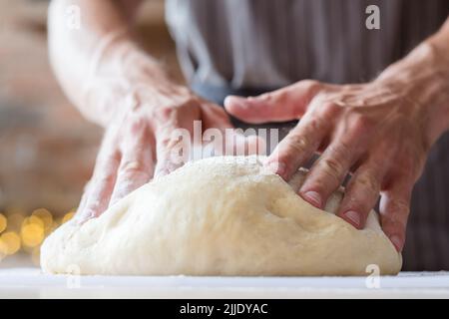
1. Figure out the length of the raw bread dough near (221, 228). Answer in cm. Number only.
28.0
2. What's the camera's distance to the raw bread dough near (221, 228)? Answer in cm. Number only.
90.4
